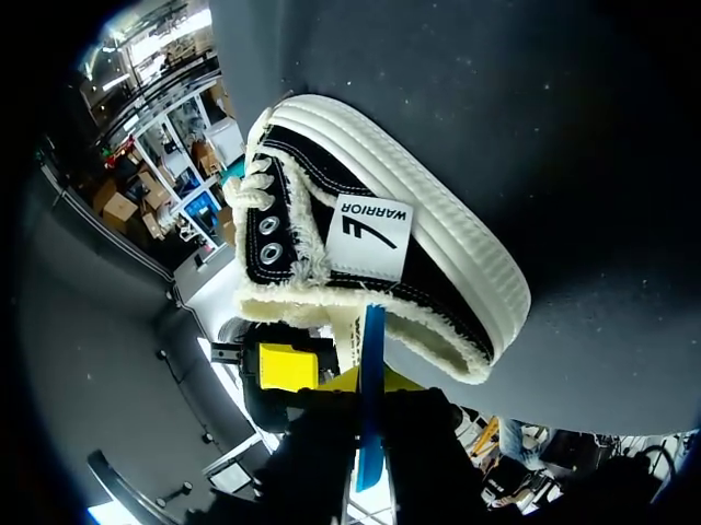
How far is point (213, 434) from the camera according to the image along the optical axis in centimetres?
199.1

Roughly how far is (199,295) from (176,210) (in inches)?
53.67

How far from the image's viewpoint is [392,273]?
0.289 ft

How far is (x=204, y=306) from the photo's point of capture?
2775 millimetres

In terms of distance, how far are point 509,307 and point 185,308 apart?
3703 millimetres

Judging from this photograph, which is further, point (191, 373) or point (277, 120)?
point (191, 373)

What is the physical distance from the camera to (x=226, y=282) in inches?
116.52

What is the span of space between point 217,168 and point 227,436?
3.05 m

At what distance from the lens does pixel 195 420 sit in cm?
194.2

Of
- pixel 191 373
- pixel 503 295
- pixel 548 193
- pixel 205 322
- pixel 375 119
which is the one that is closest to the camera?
pixel 548 193

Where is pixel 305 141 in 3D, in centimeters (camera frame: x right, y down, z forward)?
(-3.5, -7.8, 11.2)

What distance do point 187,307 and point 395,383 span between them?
3652 mm

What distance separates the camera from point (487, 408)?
0.25m

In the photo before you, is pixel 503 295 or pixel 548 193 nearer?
pixel 548 193

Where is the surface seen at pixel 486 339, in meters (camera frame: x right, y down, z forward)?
(0.051, 0.025, 0.084)

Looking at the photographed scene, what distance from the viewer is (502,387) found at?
0.18 meters

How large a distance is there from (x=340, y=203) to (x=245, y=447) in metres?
1.64

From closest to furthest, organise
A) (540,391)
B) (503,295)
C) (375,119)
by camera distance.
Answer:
1. (503,295)
2. (375,119)
3. (540,391)

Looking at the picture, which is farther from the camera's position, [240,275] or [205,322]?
[205,322]

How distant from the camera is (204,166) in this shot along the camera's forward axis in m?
1.79

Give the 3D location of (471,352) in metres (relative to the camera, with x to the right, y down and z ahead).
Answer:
(0.044, 0.031, 0.085)

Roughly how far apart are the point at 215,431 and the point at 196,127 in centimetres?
353.4

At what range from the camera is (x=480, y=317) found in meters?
0.09
